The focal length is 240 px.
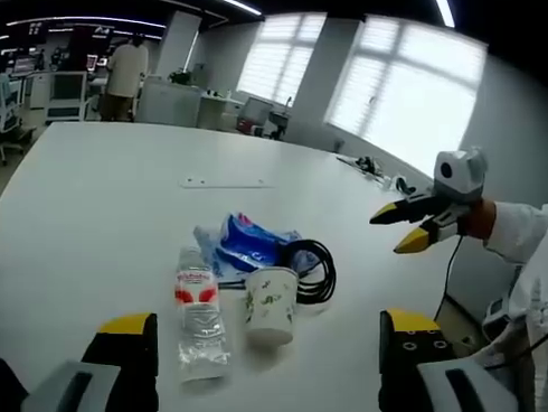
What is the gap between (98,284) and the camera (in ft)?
0.746

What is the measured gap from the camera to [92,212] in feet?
1.086

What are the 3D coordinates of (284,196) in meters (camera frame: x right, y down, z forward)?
(0.031, -0.028, 0.687)

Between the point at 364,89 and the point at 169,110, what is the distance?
228.1cm

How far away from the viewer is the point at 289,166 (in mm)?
993

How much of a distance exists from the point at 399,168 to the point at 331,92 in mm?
1375

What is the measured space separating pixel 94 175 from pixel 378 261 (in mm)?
715

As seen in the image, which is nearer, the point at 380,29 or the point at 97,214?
the point at 97,214

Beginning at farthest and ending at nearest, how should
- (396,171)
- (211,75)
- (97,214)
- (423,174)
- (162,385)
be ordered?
(211,75) → (396,171) → (423,174) → (97,214) → (162,385)

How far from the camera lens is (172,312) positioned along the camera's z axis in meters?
0.247

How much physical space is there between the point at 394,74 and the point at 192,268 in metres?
2.971

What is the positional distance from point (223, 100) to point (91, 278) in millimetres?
3472

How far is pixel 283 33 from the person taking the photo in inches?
134.68

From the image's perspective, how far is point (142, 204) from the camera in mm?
413

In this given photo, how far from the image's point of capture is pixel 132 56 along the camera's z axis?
5.982ft

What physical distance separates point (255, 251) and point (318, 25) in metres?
3.931

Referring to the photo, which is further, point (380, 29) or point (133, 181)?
point (380, 29)

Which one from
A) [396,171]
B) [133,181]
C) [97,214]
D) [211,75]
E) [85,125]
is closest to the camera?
[97,214]

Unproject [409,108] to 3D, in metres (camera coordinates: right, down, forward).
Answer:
(1.517, -1.096, 2.154)

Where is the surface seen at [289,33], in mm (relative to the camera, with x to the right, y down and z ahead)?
(283, -3036, 3332)

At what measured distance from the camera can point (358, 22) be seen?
237.0 cm

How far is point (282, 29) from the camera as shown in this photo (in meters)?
3.428

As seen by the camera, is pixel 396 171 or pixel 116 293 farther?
pixel 396 171
